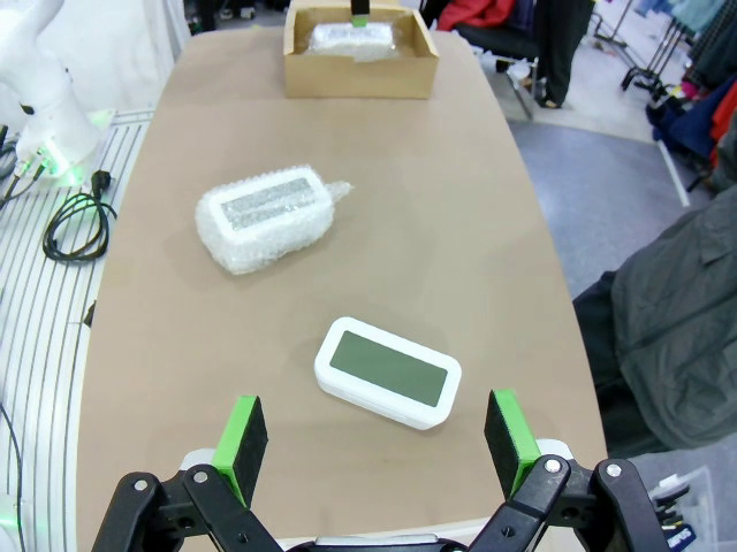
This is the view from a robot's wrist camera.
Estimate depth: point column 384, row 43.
~0.656 m
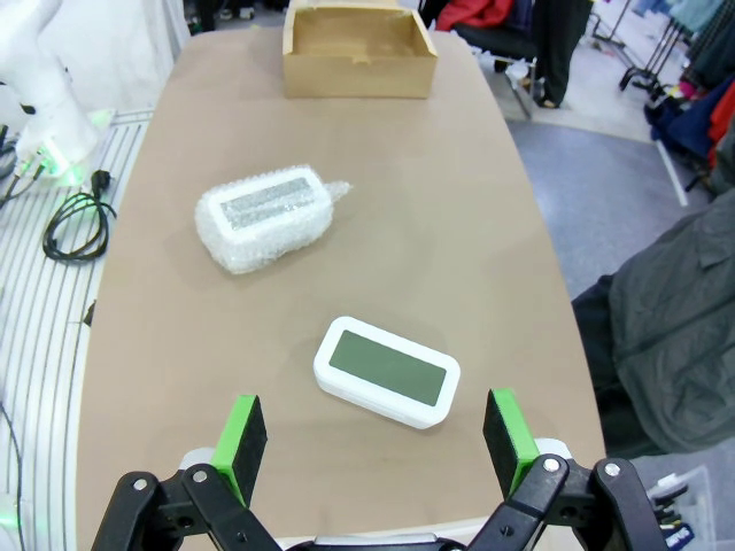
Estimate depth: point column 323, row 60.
~0.575 m
